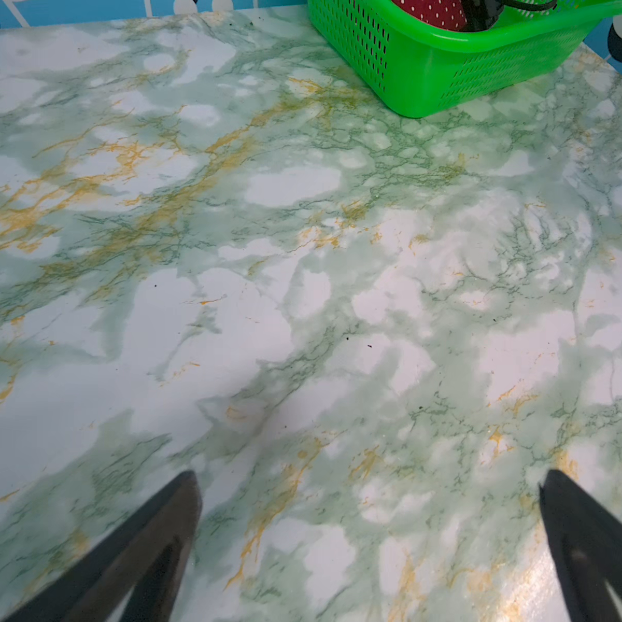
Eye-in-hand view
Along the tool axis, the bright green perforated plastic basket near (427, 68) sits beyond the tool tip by 29.9 cm.
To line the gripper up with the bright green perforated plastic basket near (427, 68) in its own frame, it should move 5.8 cm right and 11.6 cm up.
